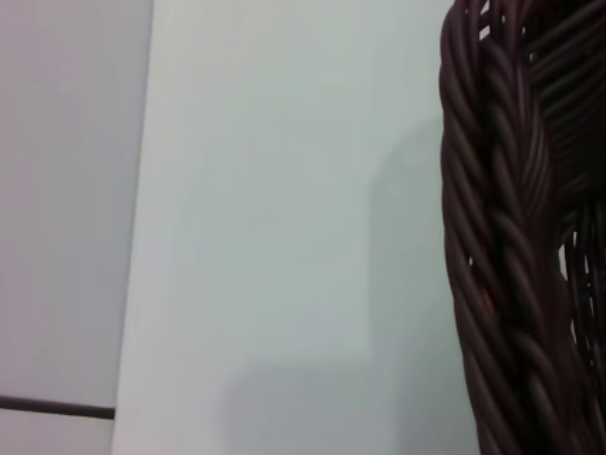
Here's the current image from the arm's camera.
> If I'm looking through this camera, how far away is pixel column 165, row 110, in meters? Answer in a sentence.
The distance between the lens and pixel column 165, row 110 is 0.363 meters.
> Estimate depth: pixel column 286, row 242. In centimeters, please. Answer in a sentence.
The camera sees pixel column 286, row 242 at a depth of 35.1 centimeters.
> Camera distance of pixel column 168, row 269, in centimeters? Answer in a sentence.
The estimated depth of pixel column 168, row 269 from the camera is 34.7 centimeters.
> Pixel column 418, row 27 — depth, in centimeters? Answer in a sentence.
Pixel column 418, row 27 sits 37.4 centimeters from the camera.
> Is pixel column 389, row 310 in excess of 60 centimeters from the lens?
No
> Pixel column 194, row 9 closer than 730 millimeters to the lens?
Yes
